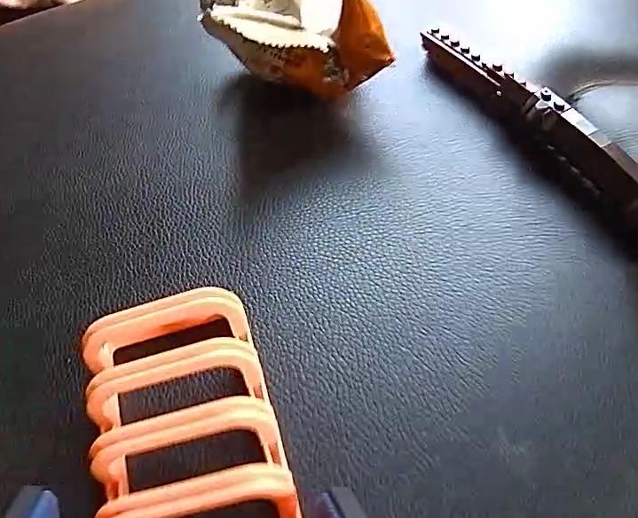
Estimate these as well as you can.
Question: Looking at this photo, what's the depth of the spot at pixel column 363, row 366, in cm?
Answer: 16.2 cm.

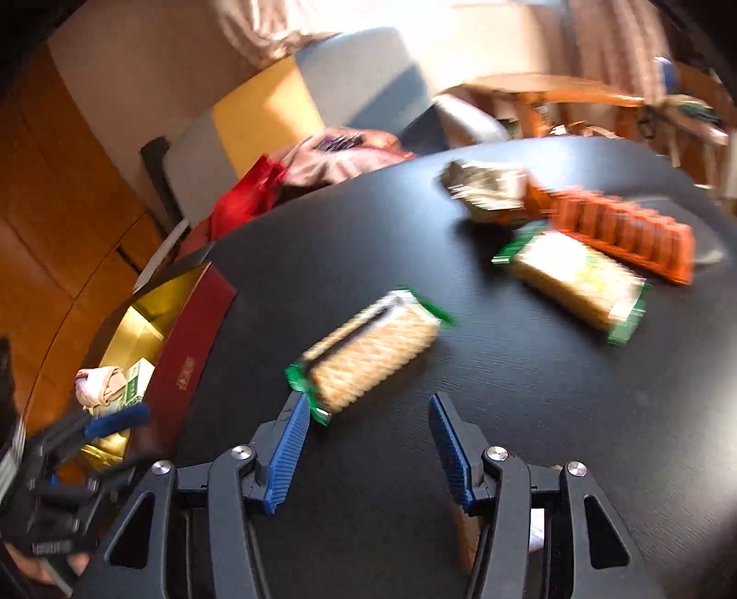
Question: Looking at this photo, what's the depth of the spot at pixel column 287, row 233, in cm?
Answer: 38.7 cm.

